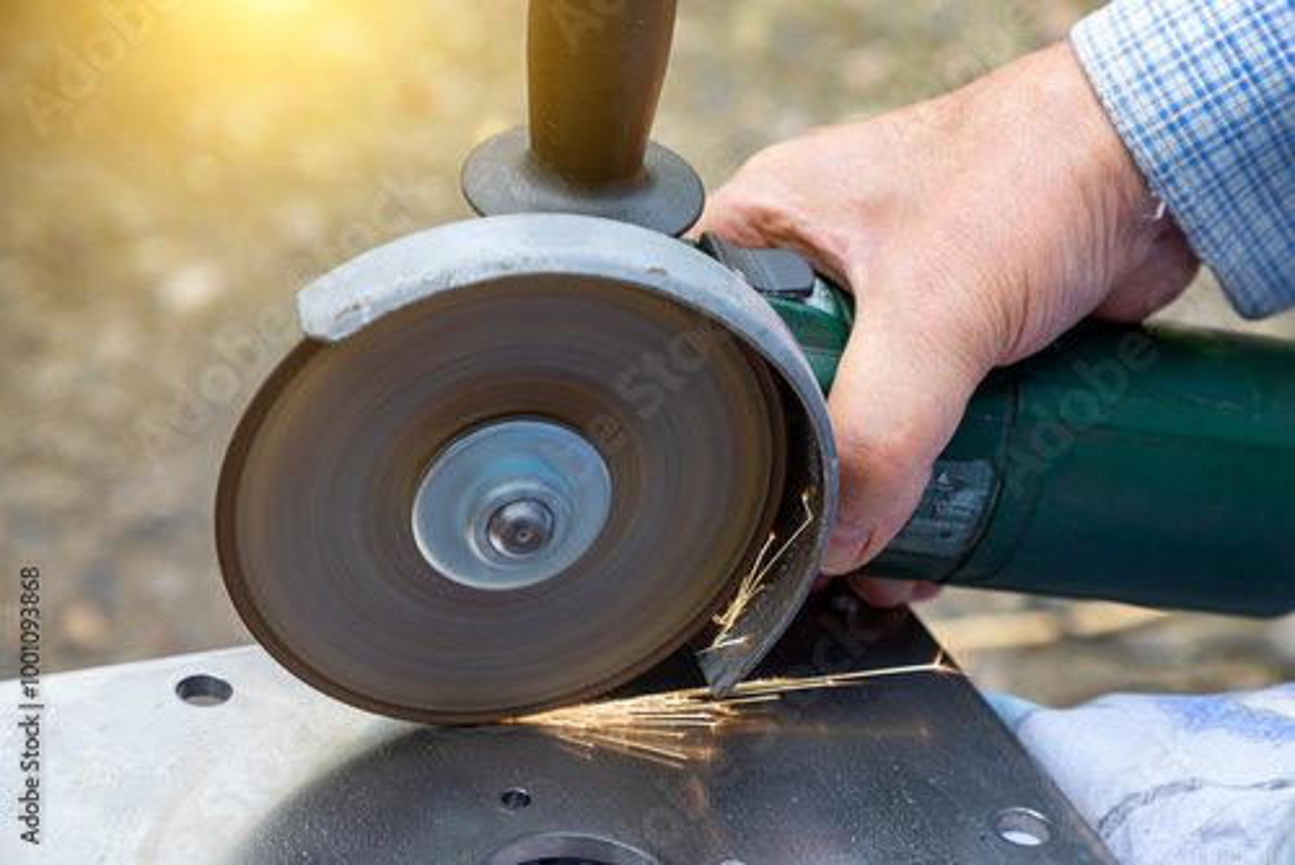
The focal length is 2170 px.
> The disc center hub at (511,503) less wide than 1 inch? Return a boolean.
false
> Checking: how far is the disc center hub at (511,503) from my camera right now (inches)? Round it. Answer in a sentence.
I'd estimate 18 inches.
